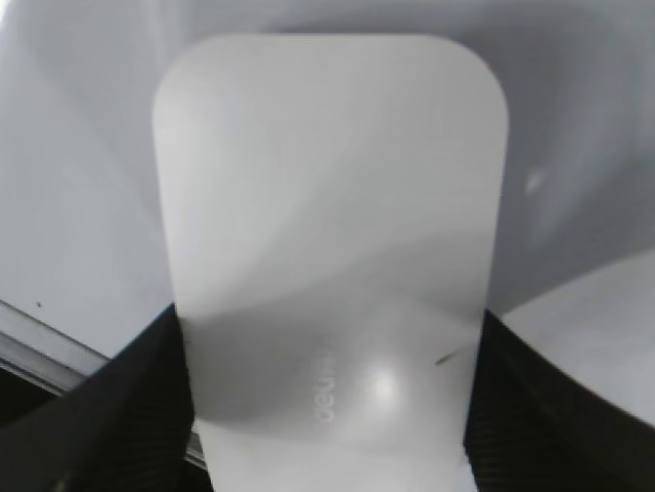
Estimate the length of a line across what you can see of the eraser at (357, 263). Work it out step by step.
Physical size ≈ 6.1 cm
Endpoints: (170, 263), (490, 263)
Apparent size = 490 − 170 = 320 px
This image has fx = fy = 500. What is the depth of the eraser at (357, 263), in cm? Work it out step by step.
Distance from the camera = focal length × physical size ÷ apparent size = 500 × 6.1 ÷ 320 = 9.5 cm
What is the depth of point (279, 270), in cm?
9.7
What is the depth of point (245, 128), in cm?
8.7
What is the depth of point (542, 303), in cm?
13.1
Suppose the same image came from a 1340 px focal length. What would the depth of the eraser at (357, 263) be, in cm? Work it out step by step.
Distance from the camera = focal length × physical size ÷ apparent size = 1340 × 6.1 ÷ 320 = 25.5 cm
